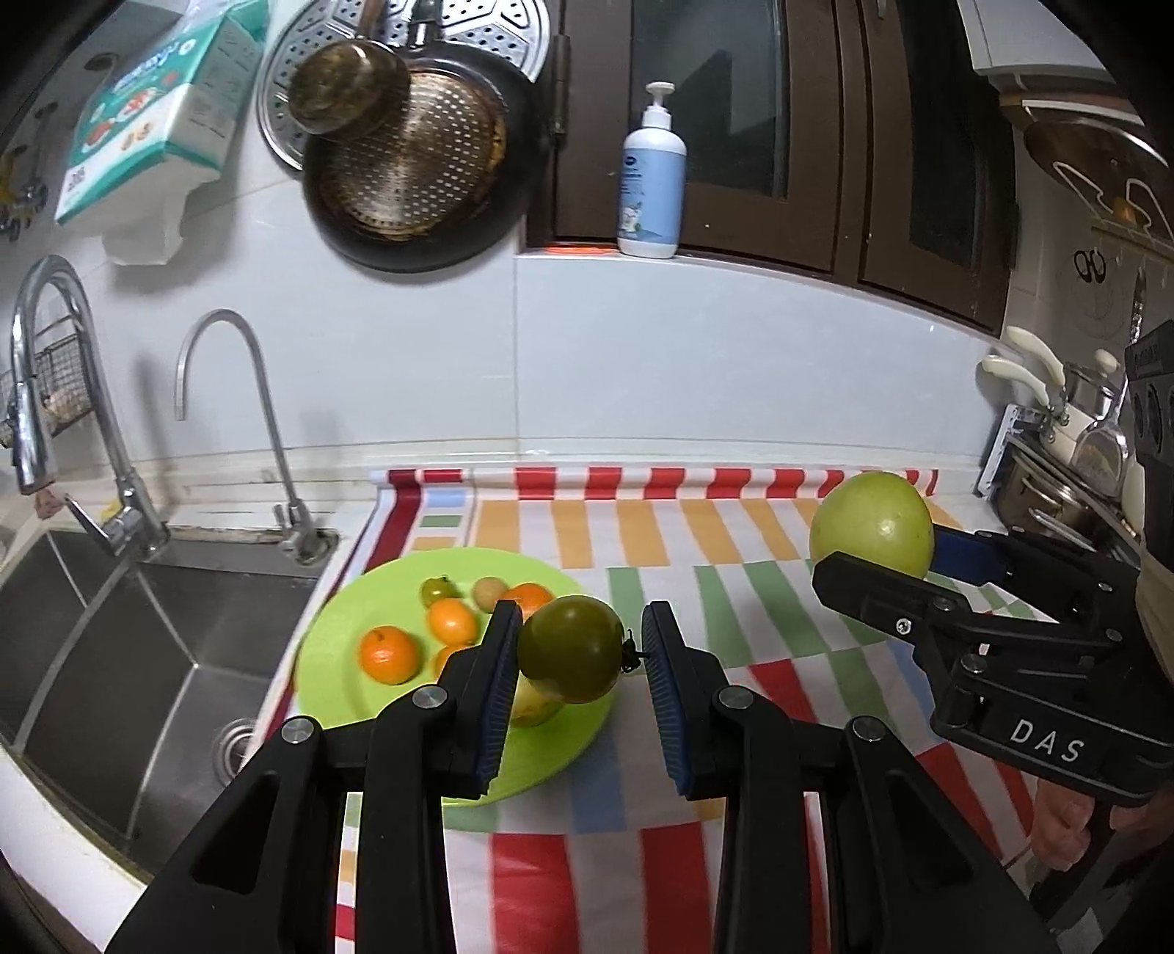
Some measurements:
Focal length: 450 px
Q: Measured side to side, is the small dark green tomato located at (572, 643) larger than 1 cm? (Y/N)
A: Y.
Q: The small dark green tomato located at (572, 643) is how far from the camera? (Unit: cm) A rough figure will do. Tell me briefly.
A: Maybe 10 cm.
